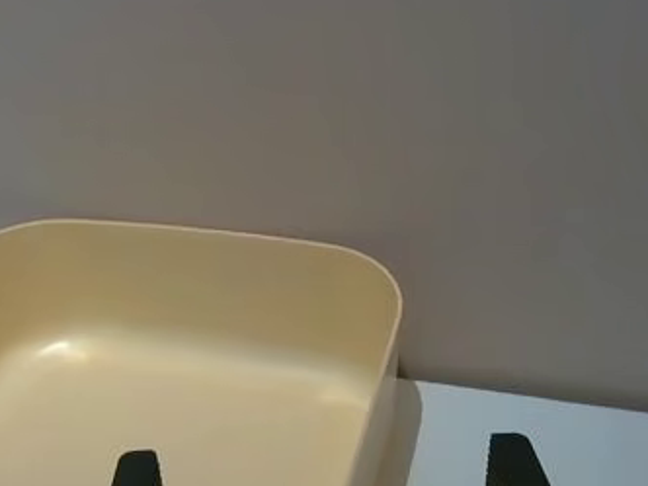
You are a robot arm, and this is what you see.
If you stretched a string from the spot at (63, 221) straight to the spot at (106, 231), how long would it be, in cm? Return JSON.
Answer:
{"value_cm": 2.5}
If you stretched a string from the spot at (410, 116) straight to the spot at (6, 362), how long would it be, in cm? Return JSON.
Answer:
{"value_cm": 26.7}
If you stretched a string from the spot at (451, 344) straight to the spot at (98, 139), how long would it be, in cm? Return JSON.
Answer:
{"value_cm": 21.3}
